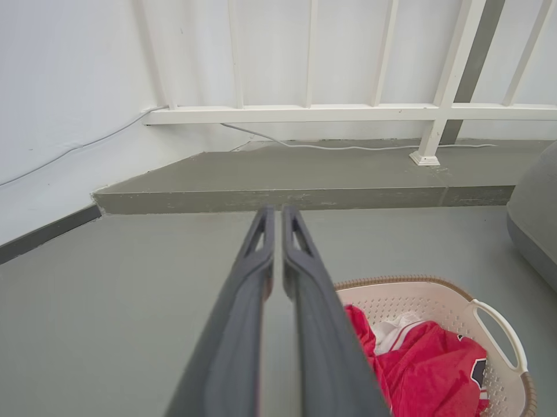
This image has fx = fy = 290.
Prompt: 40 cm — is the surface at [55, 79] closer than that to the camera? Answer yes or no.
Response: No

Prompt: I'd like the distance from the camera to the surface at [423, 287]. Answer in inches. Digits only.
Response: 18.9

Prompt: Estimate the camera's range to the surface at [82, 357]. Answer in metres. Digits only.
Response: 0.497

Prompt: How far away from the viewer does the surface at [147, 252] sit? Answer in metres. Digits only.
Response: 0.702

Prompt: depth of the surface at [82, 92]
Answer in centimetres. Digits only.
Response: 63.0

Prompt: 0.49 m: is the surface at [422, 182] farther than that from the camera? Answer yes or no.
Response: Yes

